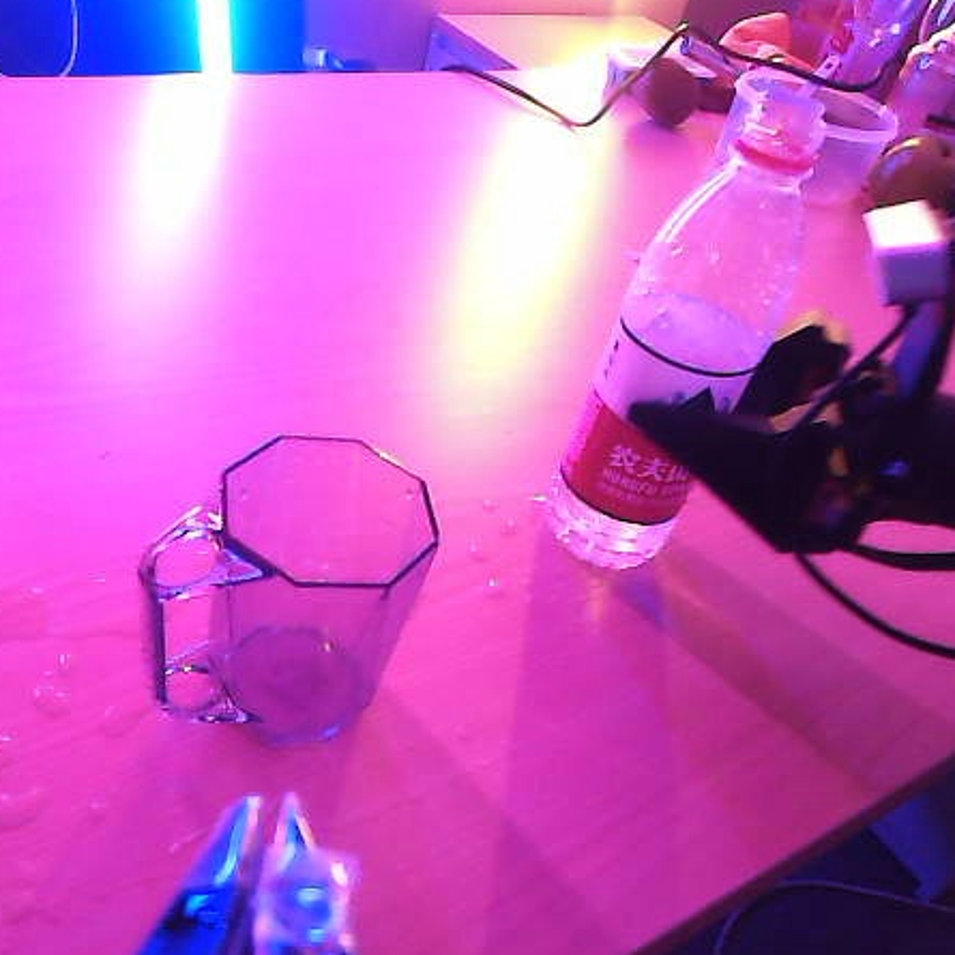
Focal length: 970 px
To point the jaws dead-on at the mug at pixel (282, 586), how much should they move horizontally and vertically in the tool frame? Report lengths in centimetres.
Left 2.0 centimetres, down 11.6 centimetres.
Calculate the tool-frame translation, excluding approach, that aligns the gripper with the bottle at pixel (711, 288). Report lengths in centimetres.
Right 15.1 centimetres, down 5.9 centimetres.
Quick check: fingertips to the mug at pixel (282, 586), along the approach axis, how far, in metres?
Roughly 0.194 metres.
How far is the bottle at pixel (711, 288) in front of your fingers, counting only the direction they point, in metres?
Roughly 0.327 metres.
